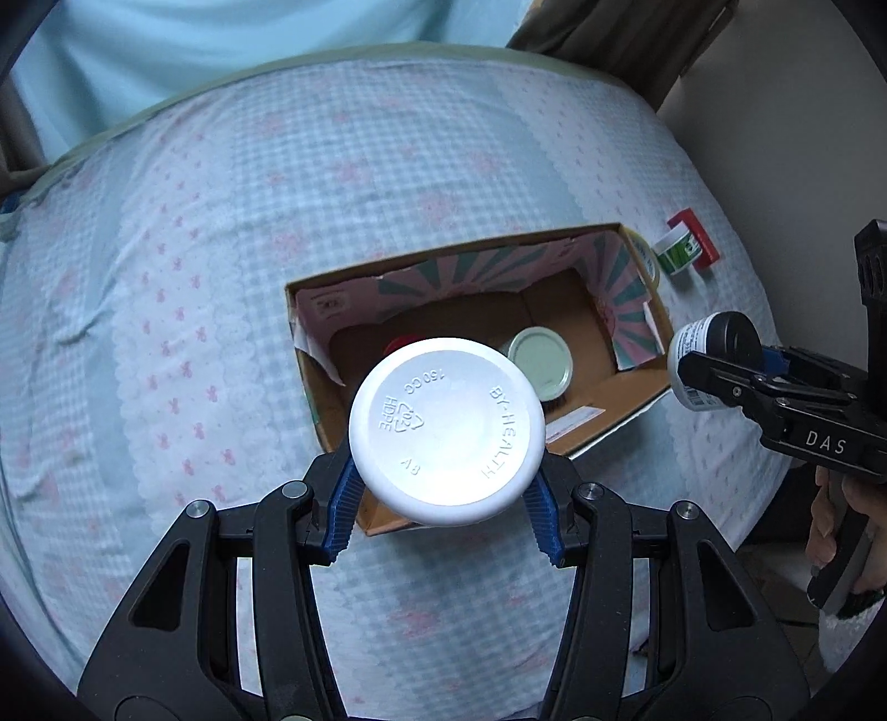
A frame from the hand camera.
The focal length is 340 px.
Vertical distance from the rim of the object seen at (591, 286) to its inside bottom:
9.4 cm
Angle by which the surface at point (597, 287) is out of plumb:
1°
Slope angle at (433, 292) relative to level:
86°
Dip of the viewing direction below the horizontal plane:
73°
